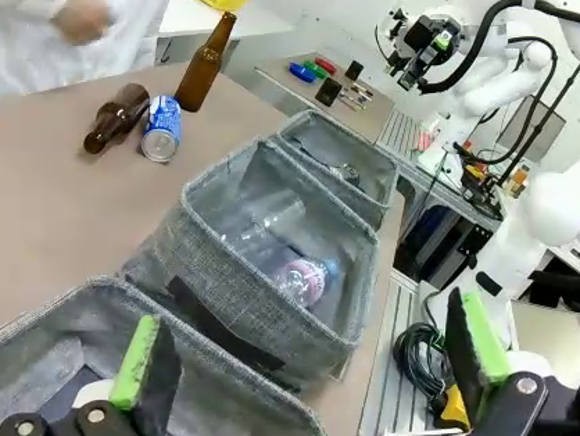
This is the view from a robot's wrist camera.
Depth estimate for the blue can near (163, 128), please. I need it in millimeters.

Approximately 691 millimeters.

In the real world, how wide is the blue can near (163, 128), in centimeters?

Best guess: 5.2 centimeters.

